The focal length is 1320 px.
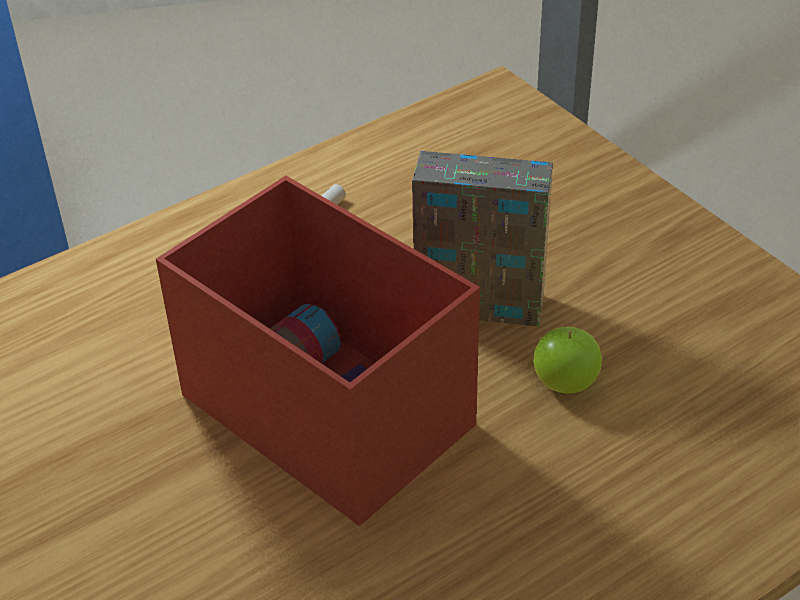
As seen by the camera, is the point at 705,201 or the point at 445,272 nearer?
the point at 445,272

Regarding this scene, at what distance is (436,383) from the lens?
1.441 m

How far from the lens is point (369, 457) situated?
1403 mm

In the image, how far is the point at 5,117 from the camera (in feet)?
7.985

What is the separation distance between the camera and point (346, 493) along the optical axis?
143.8 centimetres

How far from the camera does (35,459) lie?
1540mm

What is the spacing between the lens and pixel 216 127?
3.489 metres

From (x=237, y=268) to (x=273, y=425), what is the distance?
0.207 m

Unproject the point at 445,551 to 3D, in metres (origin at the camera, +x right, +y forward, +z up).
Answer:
(0.049, 1.431, -0.272)

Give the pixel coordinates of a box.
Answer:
(487, 227)

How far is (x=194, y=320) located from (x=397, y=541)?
0.332 metres

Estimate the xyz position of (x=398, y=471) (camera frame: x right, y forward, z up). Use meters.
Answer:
(-0.002, 1.469, -0.191)

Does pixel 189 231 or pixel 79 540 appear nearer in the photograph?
pixel 79 540

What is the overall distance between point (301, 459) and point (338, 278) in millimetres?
241

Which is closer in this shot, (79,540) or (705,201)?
(79,540)

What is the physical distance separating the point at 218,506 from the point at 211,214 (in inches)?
20.63

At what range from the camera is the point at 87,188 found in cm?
330.8

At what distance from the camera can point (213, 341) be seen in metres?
1.470
